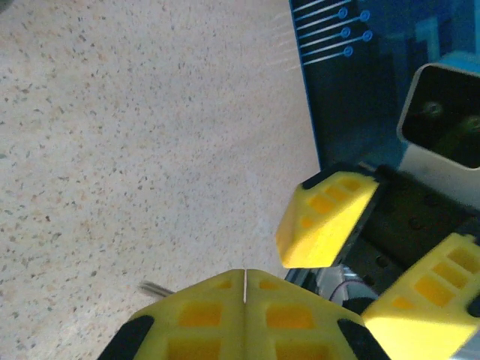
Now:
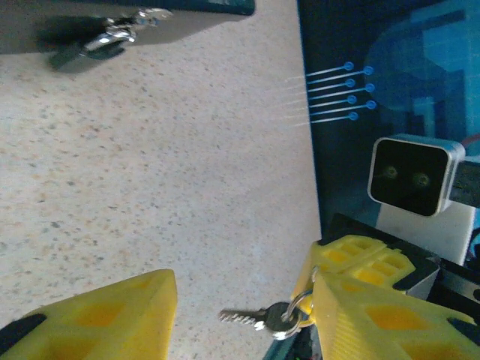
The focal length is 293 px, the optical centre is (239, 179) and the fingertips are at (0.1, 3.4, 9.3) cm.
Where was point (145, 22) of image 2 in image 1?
out of view
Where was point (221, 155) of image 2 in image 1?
[195, 108]
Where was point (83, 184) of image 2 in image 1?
[19, 156]
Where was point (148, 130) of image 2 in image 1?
[96, 86]
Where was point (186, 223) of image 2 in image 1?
[160, 186]
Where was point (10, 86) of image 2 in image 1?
out of view
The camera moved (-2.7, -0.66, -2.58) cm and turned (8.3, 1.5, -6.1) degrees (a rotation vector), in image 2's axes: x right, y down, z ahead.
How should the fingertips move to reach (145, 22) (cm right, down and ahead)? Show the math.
Same point in image 1: out of view, so can't triangulate
Depth by eye ≈ 14.9 cm
Right of the camera = (x - centre x) × depth / focal length = (145 - 239) × 14.9 / 293 = -4.8 cm
Down from the camera = (y - centre y) × depth / focal length = (22 - 179) × 14.9 / 293 = -8.0 cm
Offset = (right, down, depth) - fingertips = (-4.8, -8.0, 14.9) - (0.1, 3.4, 9.3) = (-4.9, -11.4, 5.6) cm
Between the fingers? no
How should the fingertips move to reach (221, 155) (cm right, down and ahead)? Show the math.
Same point in image 1: (195, 108)
Lens distortion: small
Without the rotation = (195, 108) rotated by (-8.3, -1.5, 6.1) degrees = (194, 147)
Shift in x = 194 - 221 = -27 px
Pixels from centre = 194 - 239 = -45 px
Depth = (focal length × move right - pixels from centre × move ahead) / shift = (293 × (-2.7) - (-45) × (-2.58)) / (-27) = (-791.1 - 116.1) / (-27) = -907.2 / (-27) = 33.6 cm
Right of the camera = (x - centre x) × depth / focal length = (221 - 239) × 33.6 / 293 = -2.1 cm
Down from the camera = (y - centre y) × depth / focal length = (155 - 179) × 33.6 / 293 = -2.8 cm
Offset = (right, down, depth) - fingertips = (-2.1, -2.8, 33.6) - (0.1, 3.4, 9.3) = (-2.2, -6.2, 24.3) cm
Between the fingers? no
